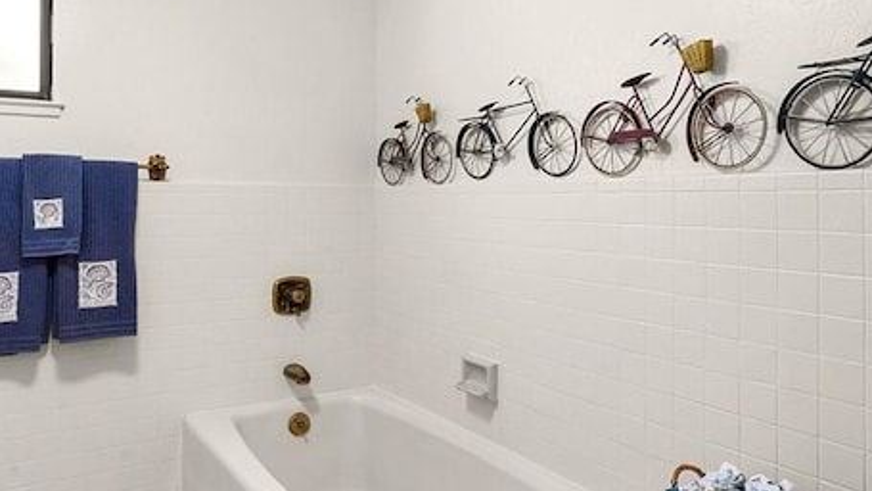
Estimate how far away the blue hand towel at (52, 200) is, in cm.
232.8
